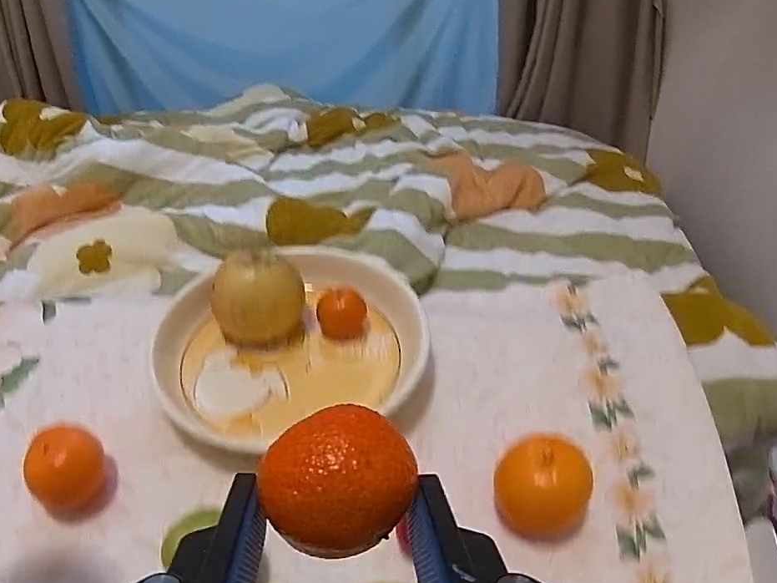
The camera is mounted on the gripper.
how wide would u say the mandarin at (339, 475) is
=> 3.5 cm
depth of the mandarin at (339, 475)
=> 10.4 cm
